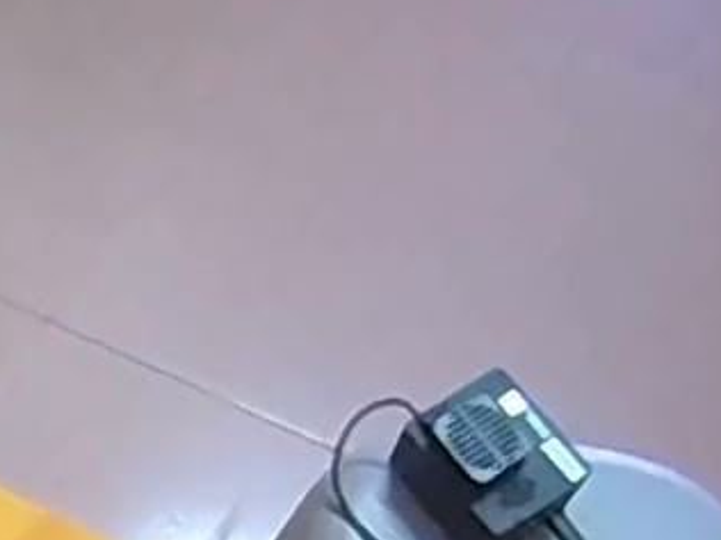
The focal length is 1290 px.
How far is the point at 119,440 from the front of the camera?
115.9 centimetres

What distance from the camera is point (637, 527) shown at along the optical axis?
0.75 metres

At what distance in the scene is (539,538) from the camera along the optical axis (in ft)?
2.37

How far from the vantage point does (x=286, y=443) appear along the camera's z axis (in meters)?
1.12

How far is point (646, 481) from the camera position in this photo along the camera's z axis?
759mm

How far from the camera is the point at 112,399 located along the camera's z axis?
1145 millimetres
